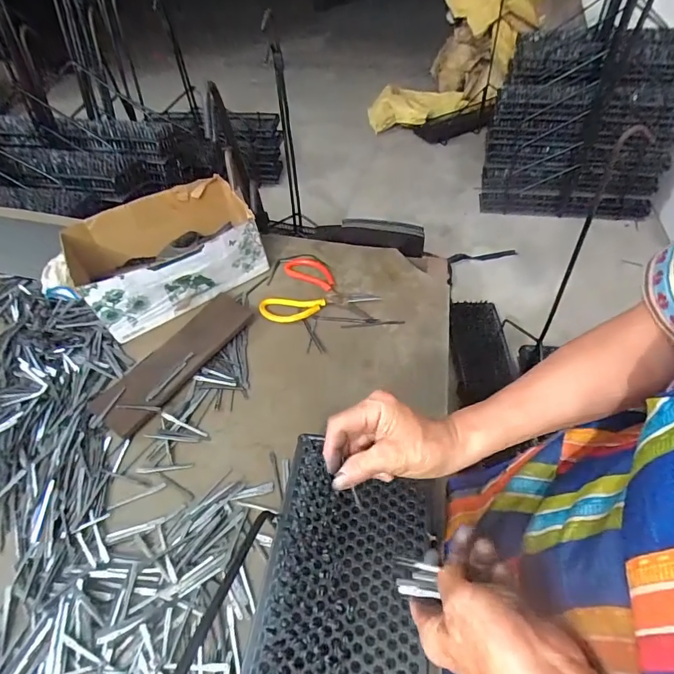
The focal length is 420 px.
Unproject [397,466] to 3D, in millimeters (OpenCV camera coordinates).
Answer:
(48, 103, 337)

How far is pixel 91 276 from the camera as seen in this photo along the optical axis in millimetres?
742

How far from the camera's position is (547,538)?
1.145 feet

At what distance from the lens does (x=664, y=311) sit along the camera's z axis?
12.26 inches

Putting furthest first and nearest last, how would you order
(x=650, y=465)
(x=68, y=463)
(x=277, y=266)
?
(x=277, y=266), (x=68, y=463), (x=650, y=465)

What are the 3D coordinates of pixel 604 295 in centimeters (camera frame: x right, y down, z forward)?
(93.4, -14.5, 147.6)

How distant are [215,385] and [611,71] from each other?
1.424 metres

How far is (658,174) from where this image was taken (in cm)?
139.1

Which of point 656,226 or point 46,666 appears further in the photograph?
point 656,226

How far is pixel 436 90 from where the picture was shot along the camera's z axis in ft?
7.540

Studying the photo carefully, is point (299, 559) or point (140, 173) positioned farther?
point (140, 173)

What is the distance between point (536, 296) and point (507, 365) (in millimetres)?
326

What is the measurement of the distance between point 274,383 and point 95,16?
1607 mm

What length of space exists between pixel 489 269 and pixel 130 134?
1251 millimetres

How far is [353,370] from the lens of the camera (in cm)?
58.9

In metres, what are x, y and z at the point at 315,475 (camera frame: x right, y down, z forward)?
(-0.022, 0.139, 0.426)

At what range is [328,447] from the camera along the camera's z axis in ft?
1.169

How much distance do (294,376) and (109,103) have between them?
1.439 metres

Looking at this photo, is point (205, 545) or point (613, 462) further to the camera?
point (205, 545)

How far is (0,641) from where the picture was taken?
408 mm

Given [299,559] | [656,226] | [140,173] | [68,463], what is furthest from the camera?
[656,226]

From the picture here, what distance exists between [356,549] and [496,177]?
1.528 m

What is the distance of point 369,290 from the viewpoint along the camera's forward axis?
70.3 centimetres
